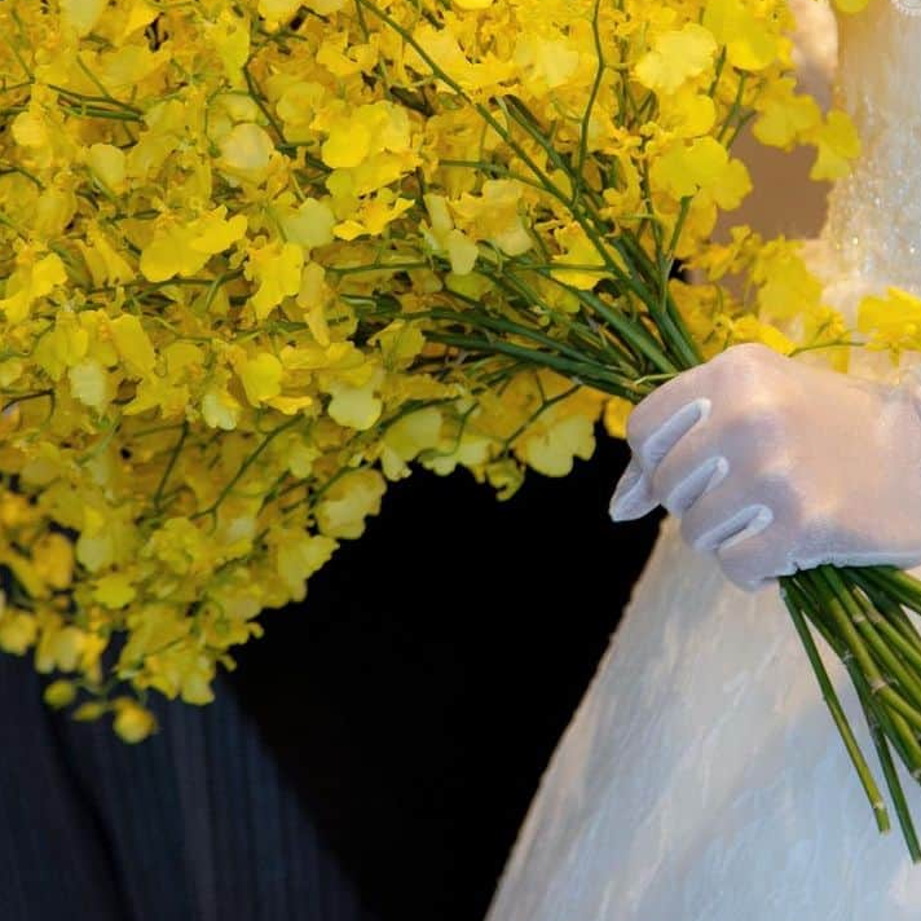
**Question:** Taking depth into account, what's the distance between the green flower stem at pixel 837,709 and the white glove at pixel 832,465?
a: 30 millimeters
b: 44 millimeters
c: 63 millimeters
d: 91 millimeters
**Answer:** d: 91 millimeters

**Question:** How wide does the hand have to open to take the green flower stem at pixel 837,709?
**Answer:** 4 millimeters

